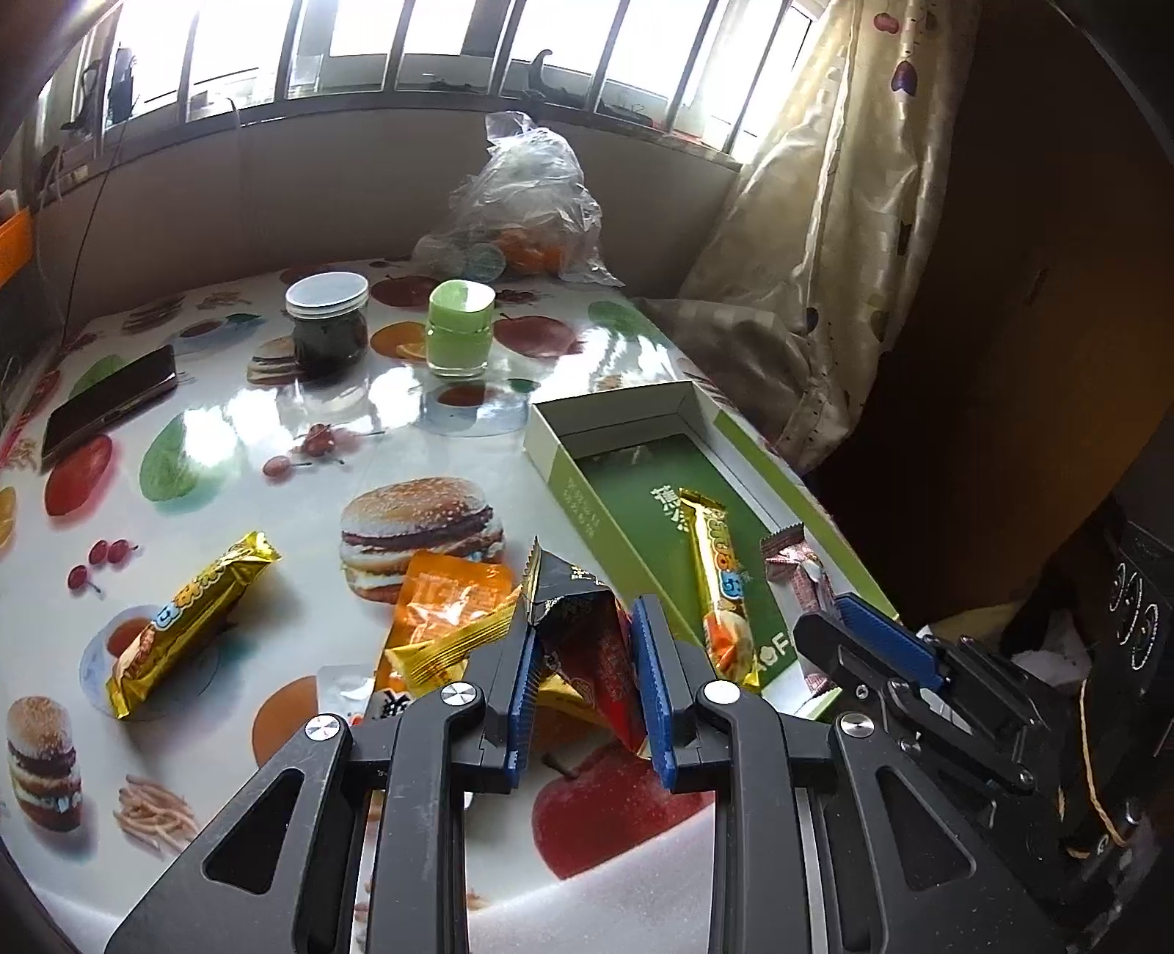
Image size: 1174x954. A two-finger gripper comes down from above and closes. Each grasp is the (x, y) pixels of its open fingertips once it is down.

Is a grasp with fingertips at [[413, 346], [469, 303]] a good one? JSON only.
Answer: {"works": true}

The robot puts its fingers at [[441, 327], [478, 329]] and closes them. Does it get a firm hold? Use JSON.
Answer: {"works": false, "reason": "too_narrow"}

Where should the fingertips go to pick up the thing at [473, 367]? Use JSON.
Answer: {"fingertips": [[414, 326], [503, 332]]}

